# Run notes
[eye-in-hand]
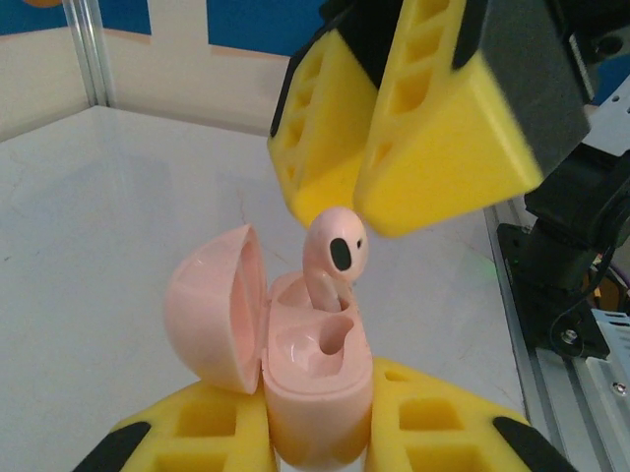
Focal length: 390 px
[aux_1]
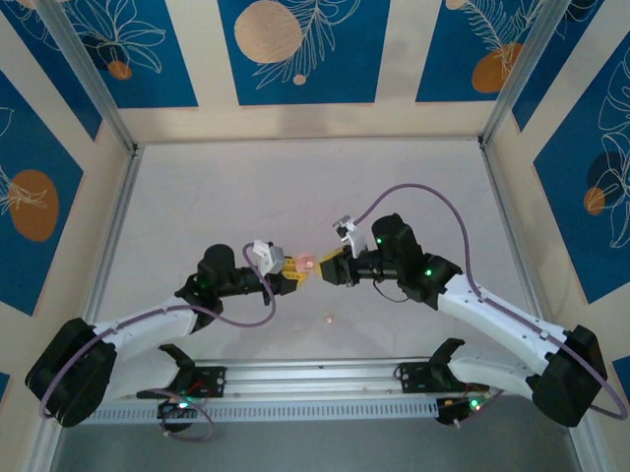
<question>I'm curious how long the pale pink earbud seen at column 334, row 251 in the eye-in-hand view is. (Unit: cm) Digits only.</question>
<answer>2.2</answer>
